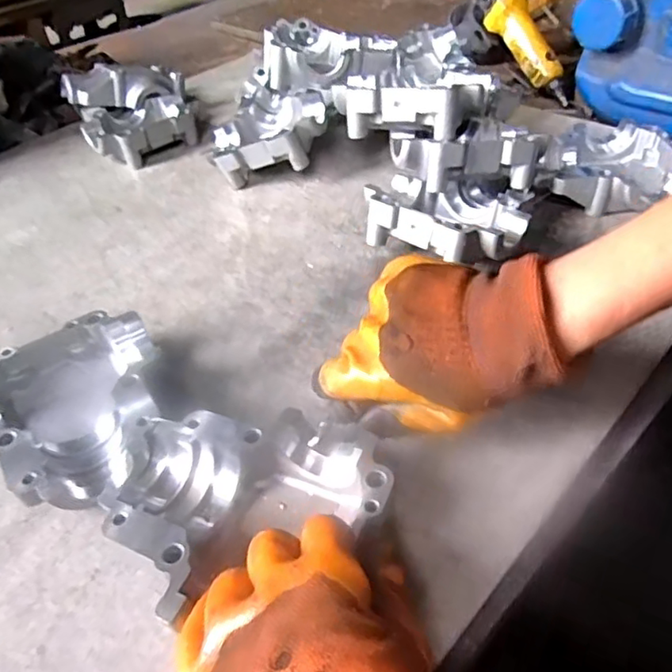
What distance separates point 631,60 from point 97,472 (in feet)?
2.341

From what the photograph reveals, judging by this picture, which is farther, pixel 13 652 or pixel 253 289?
pixel 253 289

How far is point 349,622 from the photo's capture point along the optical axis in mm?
238

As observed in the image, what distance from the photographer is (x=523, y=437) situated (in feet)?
1.264

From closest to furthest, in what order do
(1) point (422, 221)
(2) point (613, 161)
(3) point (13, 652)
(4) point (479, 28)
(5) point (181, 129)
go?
(3) point (13, 652), (1) point (422, 221), (2) point (613, 161), (5) point (181, 129), (4) point (479, 28)

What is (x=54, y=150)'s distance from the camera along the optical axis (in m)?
0.763

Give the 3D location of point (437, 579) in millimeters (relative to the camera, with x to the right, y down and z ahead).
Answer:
(56, 136, 326)

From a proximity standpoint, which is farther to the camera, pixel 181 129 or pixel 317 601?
pixel 181 129

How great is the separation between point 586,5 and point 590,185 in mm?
287

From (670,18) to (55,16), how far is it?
6.224ft

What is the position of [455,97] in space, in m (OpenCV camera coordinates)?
(0.099, -0.199, 0.488)

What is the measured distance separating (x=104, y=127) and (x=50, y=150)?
0.092 metres

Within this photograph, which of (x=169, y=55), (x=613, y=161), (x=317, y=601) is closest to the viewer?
(x=317, y=601)

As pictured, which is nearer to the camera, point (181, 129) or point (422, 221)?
point (422, 221)

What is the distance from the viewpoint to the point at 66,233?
61.7 centimetres

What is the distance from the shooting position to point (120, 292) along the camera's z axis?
0.534 m

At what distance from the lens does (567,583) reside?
0.704 m

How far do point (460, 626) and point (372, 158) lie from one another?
50.3cm

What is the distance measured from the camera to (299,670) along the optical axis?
0.755 feet

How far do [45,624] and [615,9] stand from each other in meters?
0.775

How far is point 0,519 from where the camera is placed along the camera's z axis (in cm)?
37.4

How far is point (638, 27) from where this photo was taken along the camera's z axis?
0.672 meters

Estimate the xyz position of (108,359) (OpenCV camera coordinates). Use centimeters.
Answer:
(-17.4, 1.8, 44.9)
